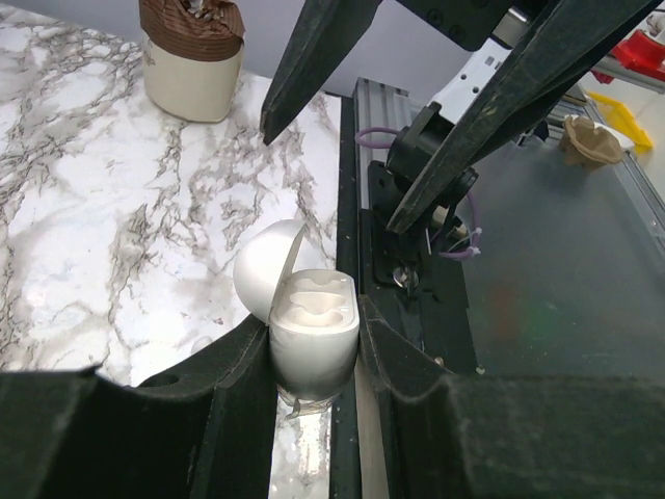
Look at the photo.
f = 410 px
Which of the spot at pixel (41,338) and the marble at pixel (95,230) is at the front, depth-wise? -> the spot at pixel (41,338)
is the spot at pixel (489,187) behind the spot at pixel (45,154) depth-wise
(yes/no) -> yes
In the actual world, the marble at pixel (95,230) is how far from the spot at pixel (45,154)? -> 11.5 centimeters
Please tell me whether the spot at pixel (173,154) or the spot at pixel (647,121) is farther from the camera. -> the spot at pixel (647,121)
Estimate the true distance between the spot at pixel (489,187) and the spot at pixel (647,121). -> 264.8 centimeters
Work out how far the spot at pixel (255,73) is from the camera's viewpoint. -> 65.6 centimeters
